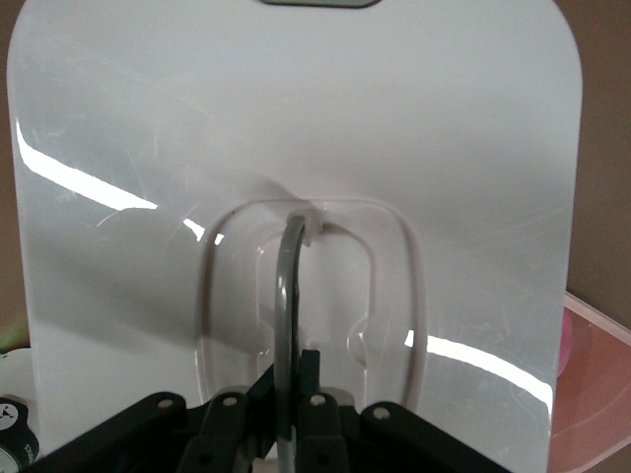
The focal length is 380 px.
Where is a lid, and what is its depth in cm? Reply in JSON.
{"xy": [296, 118], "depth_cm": 15.0}
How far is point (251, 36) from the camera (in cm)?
14.4
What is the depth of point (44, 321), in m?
0.160
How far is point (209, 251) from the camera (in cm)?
16.3
